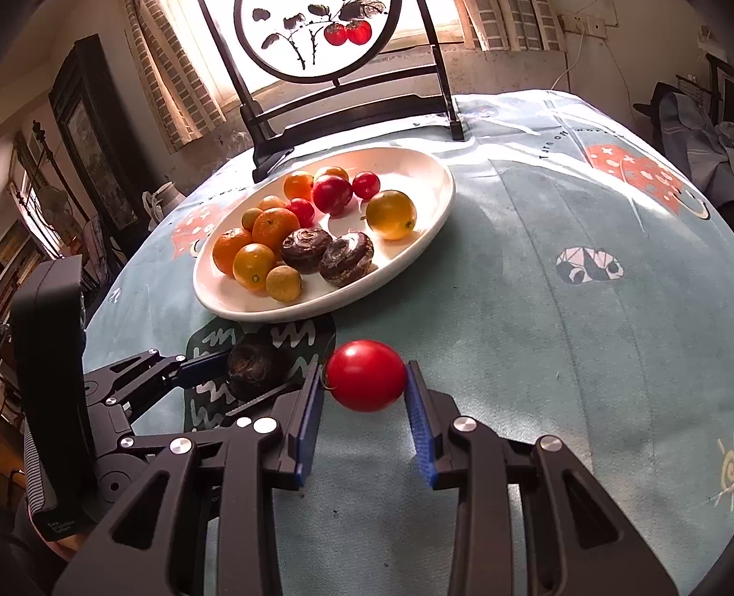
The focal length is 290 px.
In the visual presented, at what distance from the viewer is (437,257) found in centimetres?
20.7

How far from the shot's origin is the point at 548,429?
0.11 meters

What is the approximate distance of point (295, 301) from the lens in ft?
0.69

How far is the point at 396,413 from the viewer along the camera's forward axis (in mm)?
142

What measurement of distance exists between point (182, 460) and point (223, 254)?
8.71 inches

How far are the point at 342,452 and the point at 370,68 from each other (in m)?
1.13

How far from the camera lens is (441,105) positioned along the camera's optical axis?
15.18 inches

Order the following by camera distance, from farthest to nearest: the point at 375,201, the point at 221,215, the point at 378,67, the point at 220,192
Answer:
the point at 378,67, the point at 220,192, the point at 221,215, the point at 375,201

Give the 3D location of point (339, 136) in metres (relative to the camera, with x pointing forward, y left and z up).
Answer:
(0.496, 0.053, 0.308)

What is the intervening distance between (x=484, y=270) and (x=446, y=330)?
54 millimetres

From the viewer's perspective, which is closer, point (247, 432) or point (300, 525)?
point (247, 432)

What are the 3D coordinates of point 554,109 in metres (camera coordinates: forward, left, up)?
(0.343, -0.322, 0.323)

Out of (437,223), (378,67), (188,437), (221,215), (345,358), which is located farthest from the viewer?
(378,67)

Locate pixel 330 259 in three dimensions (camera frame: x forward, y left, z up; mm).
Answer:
(203, 25, 27)

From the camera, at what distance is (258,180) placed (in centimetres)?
46.5

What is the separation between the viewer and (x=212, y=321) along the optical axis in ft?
0.79

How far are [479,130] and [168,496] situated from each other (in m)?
0.47

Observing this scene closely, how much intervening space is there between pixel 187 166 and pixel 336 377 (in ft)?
5.26

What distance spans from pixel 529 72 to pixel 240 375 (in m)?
1.19

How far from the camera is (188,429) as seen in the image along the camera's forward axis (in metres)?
0.17

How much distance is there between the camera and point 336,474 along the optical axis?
0.13 meters

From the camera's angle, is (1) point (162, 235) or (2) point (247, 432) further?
(1) point (162, 235)

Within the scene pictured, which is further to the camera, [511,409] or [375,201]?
[375,201]
